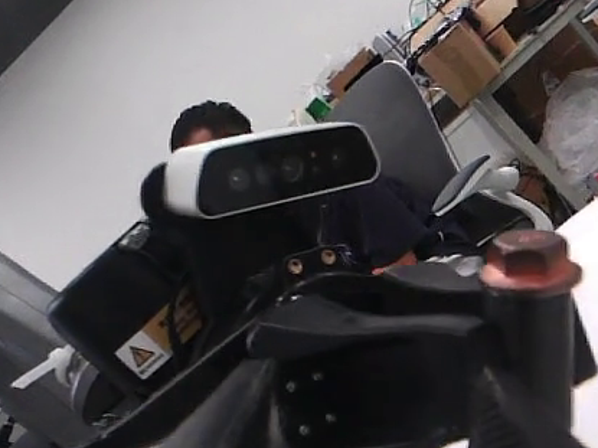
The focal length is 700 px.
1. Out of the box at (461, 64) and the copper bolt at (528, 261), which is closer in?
The copper bolt is nearer the lens.
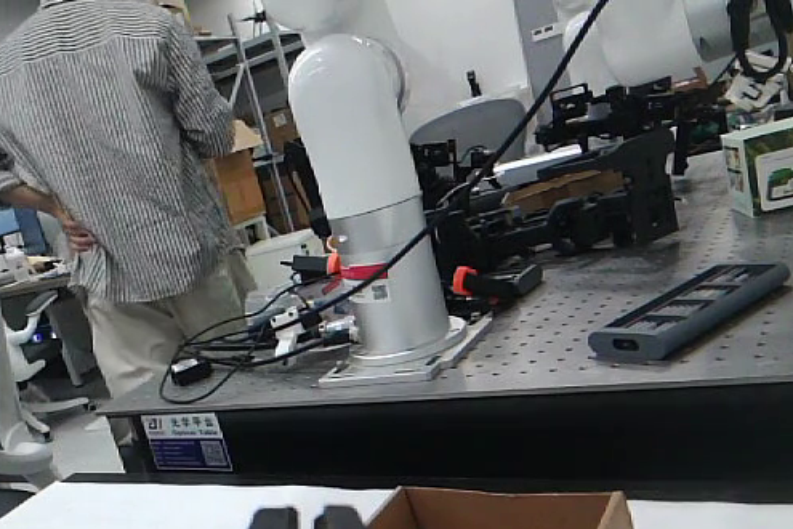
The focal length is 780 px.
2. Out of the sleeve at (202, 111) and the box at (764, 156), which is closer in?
The box is nearer the lens.
